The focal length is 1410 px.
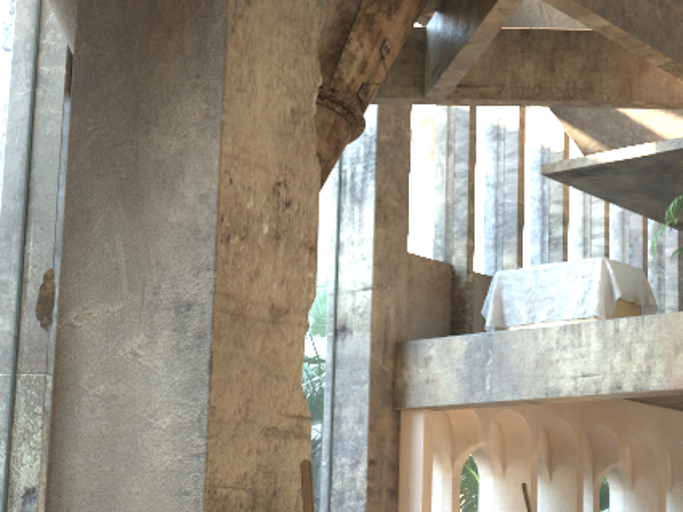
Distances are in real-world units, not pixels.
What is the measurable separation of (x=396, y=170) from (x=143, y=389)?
30.5 feet

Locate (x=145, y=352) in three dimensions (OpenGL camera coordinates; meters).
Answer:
(-0.86, -0.43, -6.25)

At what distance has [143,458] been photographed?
6.13m

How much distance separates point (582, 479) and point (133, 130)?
11.3 metres

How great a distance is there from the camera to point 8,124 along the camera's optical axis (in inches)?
1559

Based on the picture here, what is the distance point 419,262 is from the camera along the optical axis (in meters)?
15.5

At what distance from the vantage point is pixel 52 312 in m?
12.1

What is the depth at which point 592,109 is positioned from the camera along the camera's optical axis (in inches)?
631

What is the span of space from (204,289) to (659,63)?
247 inches

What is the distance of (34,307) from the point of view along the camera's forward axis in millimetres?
12049

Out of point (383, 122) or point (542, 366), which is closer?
point (542, 366)

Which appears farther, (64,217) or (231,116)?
(64,217)

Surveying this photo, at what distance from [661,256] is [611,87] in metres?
7.92

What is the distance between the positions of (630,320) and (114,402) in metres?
7.62

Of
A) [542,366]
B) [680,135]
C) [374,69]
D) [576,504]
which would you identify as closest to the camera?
[374,69]

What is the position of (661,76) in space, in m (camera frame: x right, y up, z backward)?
(2.77, 1.55, -12.19)

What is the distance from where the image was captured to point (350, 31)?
32.3ft

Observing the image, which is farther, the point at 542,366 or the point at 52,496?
the point at 542,366

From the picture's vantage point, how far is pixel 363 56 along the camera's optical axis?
10.0m

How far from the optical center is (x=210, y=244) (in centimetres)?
608

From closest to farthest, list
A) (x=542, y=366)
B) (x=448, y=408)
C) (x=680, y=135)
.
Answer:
(x=542, y=366), (x=448, y=408), (x=680, y=135)

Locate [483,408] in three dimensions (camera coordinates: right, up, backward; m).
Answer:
(1.56, -1.68, -15.38)

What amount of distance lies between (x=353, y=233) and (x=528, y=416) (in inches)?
119
